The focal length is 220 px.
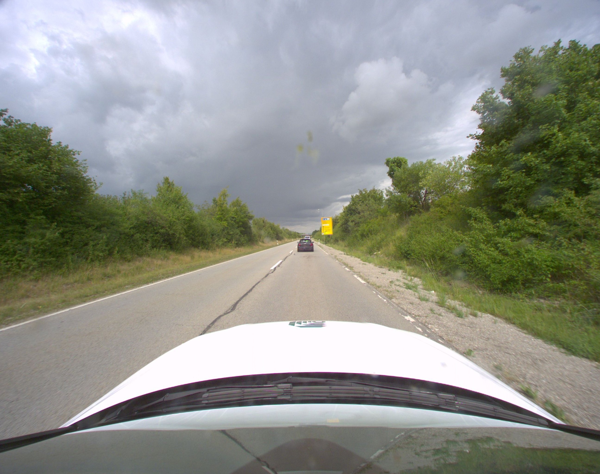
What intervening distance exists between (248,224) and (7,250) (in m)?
30.2

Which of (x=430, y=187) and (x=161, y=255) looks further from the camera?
(x=430, y=187)

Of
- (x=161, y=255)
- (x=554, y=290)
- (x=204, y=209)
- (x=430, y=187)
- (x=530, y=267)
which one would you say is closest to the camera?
(x=554, y=290)

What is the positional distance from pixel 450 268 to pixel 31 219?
16.3 m

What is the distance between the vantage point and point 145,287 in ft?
24.0

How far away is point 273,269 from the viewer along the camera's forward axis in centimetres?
1076

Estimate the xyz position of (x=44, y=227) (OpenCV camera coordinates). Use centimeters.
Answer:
(-1014, -32, 878)

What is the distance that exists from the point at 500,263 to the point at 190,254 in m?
18.9

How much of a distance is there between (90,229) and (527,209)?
56.3 feet

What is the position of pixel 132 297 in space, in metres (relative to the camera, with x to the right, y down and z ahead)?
(-4.69, 1.66, 6.12)

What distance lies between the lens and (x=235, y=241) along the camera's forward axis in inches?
1201

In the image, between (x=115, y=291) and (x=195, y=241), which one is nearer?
(x=115, y=291)

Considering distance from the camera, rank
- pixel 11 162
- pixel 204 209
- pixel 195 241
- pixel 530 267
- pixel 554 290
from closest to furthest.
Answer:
pixel 554 290, pixel 530 267, pixel 11 162, pixel 195 241, pixel 204 209

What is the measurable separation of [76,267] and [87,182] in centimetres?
395

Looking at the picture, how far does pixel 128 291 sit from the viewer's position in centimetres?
680

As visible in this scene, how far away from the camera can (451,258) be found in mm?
8370

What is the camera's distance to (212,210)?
104 ft

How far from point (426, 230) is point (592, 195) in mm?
8247

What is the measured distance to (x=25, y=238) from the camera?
8243 mm

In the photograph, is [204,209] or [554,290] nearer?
[554,290]

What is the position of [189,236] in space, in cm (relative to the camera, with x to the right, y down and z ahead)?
(-998, 5, 1961)

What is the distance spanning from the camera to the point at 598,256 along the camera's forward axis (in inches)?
218

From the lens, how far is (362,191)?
3502 cm
